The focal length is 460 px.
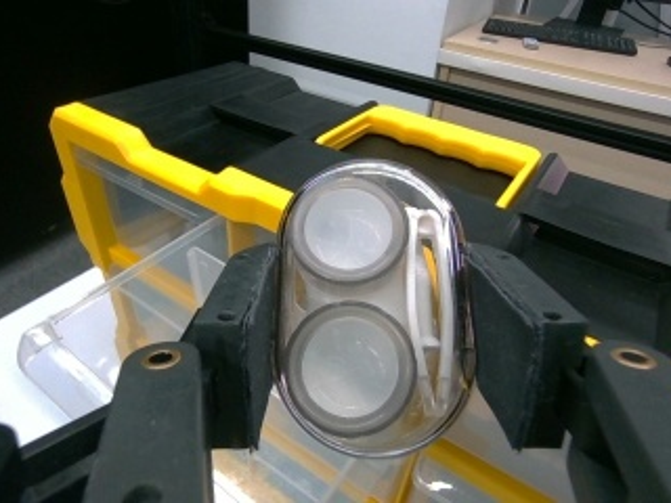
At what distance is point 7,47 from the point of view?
1127mm

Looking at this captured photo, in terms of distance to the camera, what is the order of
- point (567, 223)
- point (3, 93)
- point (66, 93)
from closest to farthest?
point (567, 223), point (3, 93), point (66, 93)

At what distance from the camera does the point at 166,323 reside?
0.218m

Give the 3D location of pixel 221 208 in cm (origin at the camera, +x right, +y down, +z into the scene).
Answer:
(-5.3, -2.0, 21.0)

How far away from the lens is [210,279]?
211mm

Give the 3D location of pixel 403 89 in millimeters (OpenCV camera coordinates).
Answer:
(161, -385, 1081)

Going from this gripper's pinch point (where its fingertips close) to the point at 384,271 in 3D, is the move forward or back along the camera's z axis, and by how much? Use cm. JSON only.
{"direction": "back", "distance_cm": 2.9}

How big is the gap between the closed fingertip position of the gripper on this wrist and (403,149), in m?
0.184

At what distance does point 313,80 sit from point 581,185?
1397mm

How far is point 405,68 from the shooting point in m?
1.312

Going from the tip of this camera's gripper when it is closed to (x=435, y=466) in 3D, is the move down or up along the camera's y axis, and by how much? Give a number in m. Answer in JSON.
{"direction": "down", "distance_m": 0.100}

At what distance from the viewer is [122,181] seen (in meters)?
0.251

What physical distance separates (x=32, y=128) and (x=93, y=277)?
94.4 centimetres

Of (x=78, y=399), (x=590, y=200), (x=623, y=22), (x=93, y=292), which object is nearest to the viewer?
(x=78, y=399)

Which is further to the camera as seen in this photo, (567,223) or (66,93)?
(66,93)

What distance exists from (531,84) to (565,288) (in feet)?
3.812

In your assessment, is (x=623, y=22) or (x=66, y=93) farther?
(x=623, y=22)

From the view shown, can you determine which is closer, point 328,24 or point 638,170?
point 638,170

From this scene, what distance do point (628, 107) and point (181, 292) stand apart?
1233mm

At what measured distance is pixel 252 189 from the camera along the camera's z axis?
0.202 m

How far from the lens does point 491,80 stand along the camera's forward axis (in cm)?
121.6

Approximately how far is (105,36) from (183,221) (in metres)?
1.339

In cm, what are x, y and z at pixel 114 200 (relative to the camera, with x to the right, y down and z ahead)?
(-14.1, -3.3, 28.8)

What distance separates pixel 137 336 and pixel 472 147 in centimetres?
20.4

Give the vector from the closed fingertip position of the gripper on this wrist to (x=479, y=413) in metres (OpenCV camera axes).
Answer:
(0.054, 0.064, 0.084)

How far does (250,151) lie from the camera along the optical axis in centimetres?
24.7

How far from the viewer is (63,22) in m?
1.198
